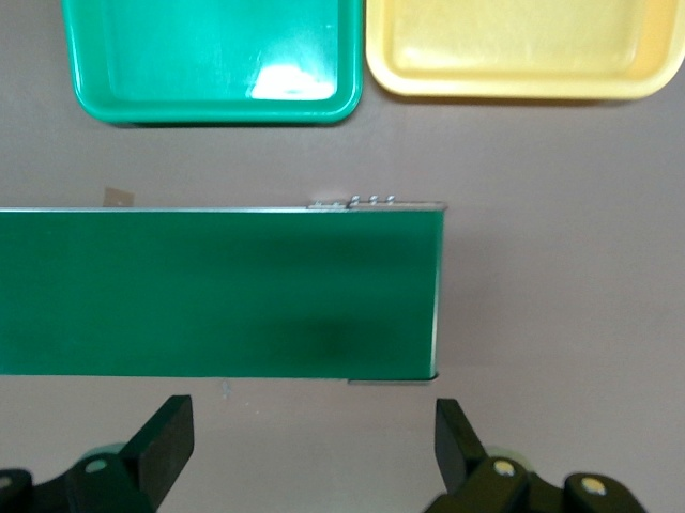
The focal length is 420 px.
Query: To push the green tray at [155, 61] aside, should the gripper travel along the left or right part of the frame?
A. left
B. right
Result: A
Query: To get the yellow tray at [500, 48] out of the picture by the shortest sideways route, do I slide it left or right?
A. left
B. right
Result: B
